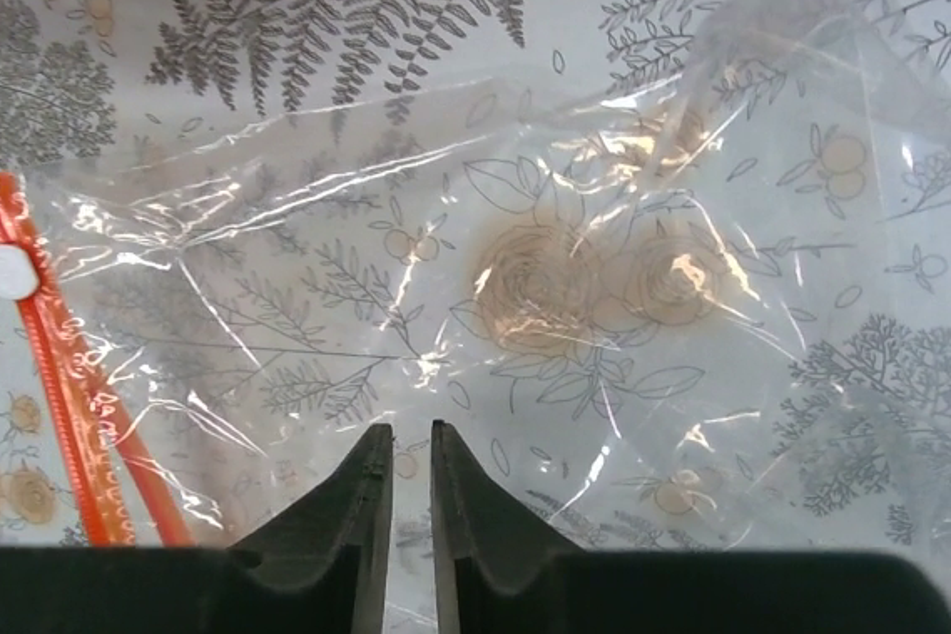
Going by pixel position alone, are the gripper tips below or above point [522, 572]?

above

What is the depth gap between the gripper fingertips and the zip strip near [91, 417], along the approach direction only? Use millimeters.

26 mm

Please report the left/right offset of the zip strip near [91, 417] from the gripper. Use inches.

left 3.7 in

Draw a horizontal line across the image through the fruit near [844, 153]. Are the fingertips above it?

no

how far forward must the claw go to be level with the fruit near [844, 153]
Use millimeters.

69 mm

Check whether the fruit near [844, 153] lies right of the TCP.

yes

